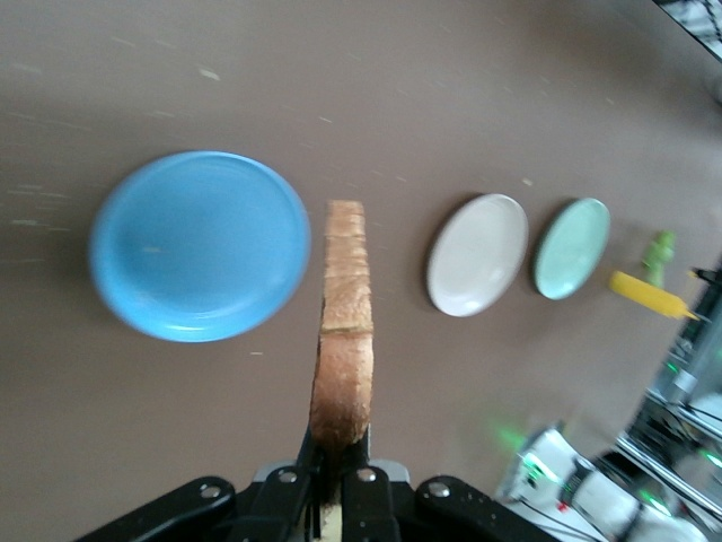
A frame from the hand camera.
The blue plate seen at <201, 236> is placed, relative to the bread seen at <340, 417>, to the left in this shot.
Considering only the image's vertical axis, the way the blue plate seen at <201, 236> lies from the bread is up.
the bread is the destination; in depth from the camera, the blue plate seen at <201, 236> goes closer
